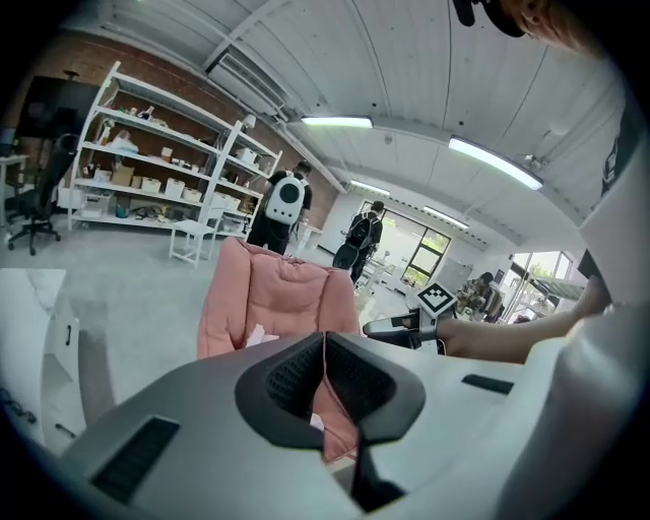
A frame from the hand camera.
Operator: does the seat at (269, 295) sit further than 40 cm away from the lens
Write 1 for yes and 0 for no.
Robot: 1
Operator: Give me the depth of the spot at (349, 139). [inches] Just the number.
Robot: 117.9
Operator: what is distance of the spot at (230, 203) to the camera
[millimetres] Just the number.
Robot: 2583
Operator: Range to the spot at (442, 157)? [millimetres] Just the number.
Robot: 2059
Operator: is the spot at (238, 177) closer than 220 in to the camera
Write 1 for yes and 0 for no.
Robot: 1
